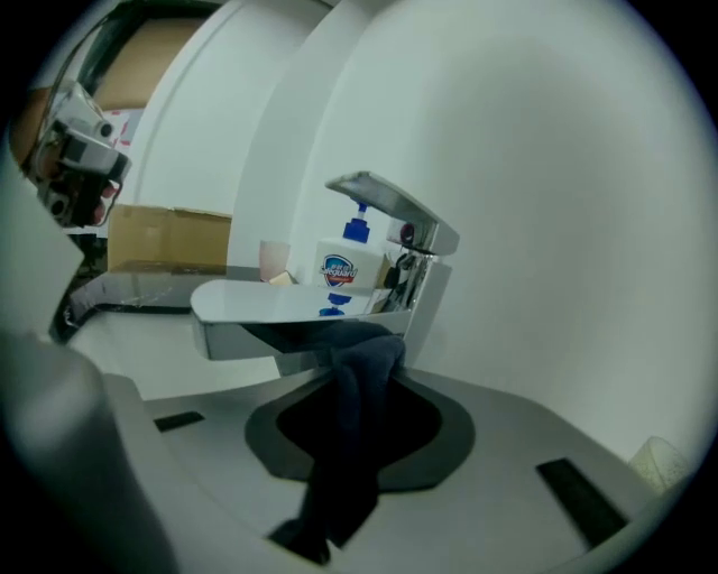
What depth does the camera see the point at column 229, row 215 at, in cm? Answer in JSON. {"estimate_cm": 66.3}
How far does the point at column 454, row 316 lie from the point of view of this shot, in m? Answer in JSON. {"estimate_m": 0.163}
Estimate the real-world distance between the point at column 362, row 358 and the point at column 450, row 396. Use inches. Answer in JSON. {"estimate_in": 1.9}
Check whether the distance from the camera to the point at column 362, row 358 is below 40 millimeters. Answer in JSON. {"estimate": false}
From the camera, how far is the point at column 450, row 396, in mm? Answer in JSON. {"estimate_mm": 61}
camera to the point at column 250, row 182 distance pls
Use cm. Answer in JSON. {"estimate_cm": 43.9}
